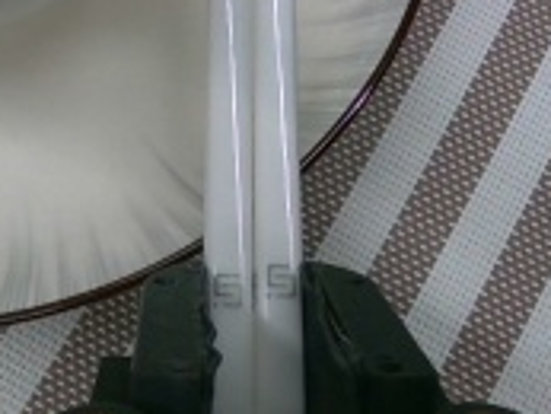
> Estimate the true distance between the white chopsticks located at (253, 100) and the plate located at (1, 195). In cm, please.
~6.1 centimetres
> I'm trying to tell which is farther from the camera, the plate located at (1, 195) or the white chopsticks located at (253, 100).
The plate
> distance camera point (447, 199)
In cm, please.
~15.2 centimetres
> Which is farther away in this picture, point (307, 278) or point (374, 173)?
Point (374, 173)
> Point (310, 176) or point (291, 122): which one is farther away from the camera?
Point (310, 176)
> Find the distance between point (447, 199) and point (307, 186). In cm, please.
~3.0 centimetres
